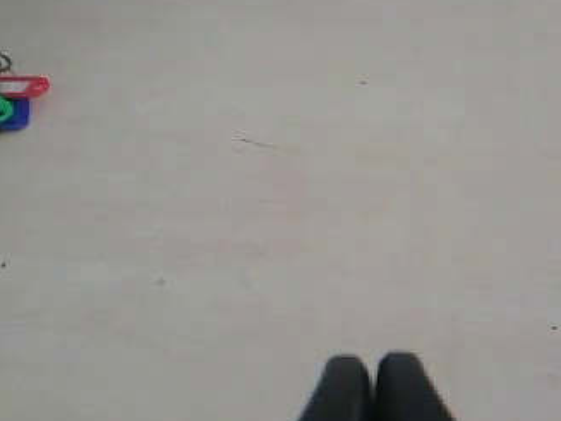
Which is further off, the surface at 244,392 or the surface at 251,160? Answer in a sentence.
Comparing how far the surface at 244,392 and the surface at 251,160 are from the camera, the farther is the surface at 251,160.
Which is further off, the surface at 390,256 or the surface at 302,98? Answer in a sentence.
Comparing how far the surface at 390,256 and the surface at 302,98 are from the camera, the farther is the surface at 302,98.
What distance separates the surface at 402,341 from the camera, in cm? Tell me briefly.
The surface at 402,341 sits 35.4 centimetres from the camera.
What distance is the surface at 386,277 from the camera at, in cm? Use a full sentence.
The distance between the camera and the surface at 386,277 comes out to 38.6 centimetres.
